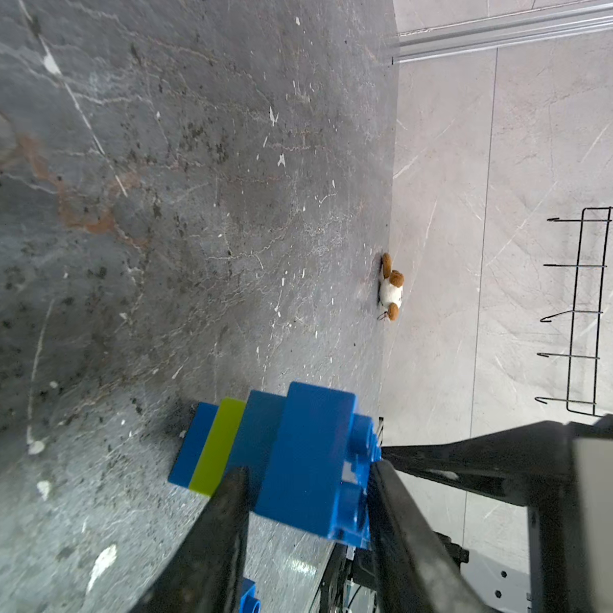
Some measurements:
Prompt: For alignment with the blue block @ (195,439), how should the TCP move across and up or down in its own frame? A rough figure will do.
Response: 5 centimetres to the left, 3 centimetres down

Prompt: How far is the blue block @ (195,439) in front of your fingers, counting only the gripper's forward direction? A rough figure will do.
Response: about 4 centimetres

